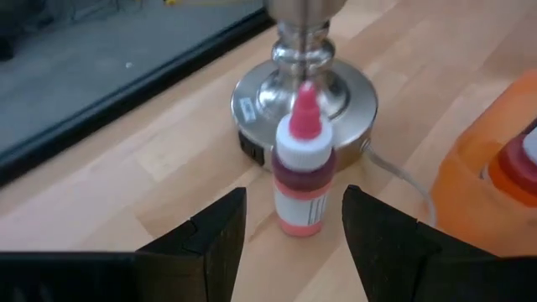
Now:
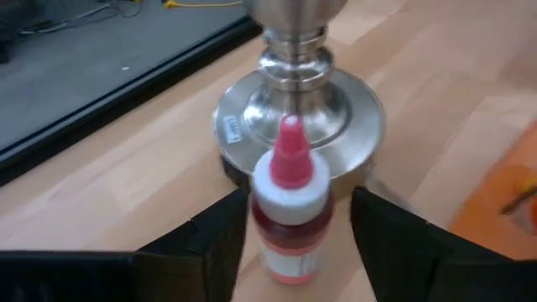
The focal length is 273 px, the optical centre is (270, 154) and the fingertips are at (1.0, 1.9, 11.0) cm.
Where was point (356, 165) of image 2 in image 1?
[354, 138]
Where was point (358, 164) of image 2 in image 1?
[356, 136]
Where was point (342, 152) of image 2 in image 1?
[341, 128]
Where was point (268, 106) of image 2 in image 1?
[279, 89]
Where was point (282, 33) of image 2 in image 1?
[293, 26]
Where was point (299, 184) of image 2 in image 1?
[311, 136]
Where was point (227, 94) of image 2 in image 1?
[242, 81]
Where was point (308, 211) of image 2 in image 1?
[317, 158]
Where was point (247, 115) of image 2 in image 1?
[260, 98]
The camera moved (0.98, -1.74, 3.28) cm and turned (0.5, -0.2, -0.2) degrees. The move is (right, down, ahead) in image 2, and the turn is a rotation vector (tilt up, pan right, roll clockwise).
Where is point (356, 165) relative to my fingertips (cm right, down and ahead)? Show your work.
In image 1: (354, 138)
Lens distortion: small
Corrected for the turn = (354, 138) rotated by (-0.5, 0.2, 0.2) degrees = (355, 141)
Disparity in y = 141 - 165 = -24 px
Pixels from centre = 141 - 154 = -13 px
Depth = (focal length · move down - pixels from centre · move ahead) / disparity = (273 · (-1.74) - (-13) · 3.28) / (-24) = (-475.02 - (-42.64)) / (-24) = -432.38 / (-24) = 18.0 cm
Right of the camera = (x - centre x) · depth / focal length = (356 - 270) · 18.0 / 273 = 5.7 cm
Down from the camera = (y - centre y) · depth / focal length = (165 - 154) · 18.0 / 273 = 0.7 cm
From the fingertips = (right, down, depth) - fingertips = (5.7, 0.7, 18.0) - (1.0, 1.9, 11.0) = (4.7, -1.2, 7.0) cm
Would the fingertips close on that exact spot? no
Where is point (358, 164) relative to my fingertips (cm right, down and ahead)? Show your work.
In image 1: (356, 136)
Lens distortion: small
Corrected for the turn = (356, 136) rotated by (-0.5, 0.2, 0.2) degrees = (357, 139)
Disparity in y = 139 - 164 = -25 px
Pixels from centre = 139 - 154 = -15 px
Depth = (focal length · move down - pixels from centre · move ahead) / disparity = (273 · (-1.74) - (-15) · 3.28) / (-25) = (-475.02 - (-49.2)) / (-25) = -425.82 / (-25) = 17.0 cm
Right of the camera = (x - centre x) · depth / focal length = (358 - 270) · 17.0 / 273 = 5.5 cm
Down from the camera = (y - centre y) · depth / focal length = (164 - 154) · 17.0 / 273 = 0.6 cm
From the fingertips = (right, down, depth) - fingertips = (5.5, 0.6, 17.0) - (1.0, 1.9, 11.0) = (4.5, -1.3, 6.0) cm
Would the fingertips close on that exact spot? no
